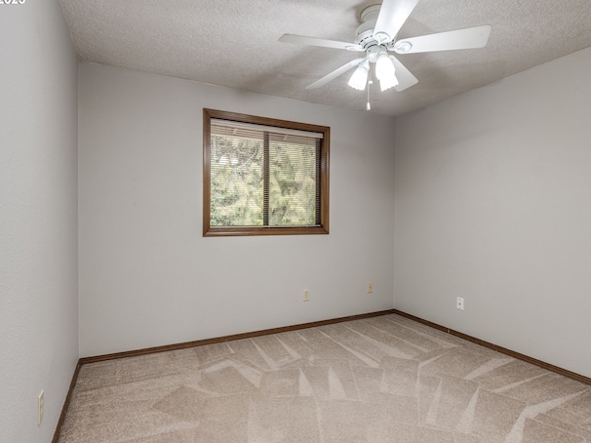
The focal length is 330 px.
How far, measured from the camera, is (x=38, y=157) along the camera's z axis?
1.50 metres

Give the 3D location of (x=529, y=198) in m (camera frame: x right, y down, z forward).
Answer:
(1.99, -0.19, 2.83)

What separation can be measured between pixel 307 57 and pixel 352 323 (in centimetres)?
280

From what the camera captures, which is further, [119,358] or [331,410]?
[119,358]

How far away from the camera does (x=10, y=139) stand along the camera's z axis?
3.72 ft

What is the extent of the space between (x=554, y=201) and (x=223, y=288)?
2.94 m

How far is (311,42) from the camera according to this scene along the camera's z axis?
1865mm

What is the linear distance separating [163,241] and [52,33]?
1685 mm

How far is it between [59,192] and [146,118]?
119 cm

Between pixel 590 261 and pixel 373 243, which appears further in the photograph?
pixel 373 243

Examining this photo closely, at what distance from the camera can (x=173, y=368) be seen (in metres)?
2.60

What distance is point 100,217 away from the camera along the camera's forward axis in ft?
8.96

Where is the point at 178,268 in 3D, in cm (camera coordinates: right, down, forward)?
(-107, 44, 302)

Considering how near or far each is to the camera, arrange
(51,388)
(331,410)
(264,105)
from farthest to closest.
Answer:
(264,105)
(331,410)
(51,388)

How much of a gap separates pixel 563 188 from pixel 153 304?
351cm

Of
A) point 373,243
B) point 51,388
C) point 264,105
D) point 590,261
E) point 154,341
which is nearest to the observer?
point 51,388

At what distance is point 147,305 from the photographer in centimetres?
290

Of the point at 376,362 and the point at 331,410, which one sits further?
the point at 376,362

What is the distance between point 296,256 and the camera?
3.61 meters

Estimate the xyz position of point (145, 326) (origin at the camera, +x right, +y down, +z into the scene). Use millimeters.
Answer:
(-1322, 925, 2887)

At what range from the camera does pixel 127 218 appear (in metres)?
2.83

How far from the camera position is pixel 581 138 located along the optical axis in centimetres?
251

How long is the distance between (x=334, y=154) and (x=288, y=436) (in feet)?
9.44
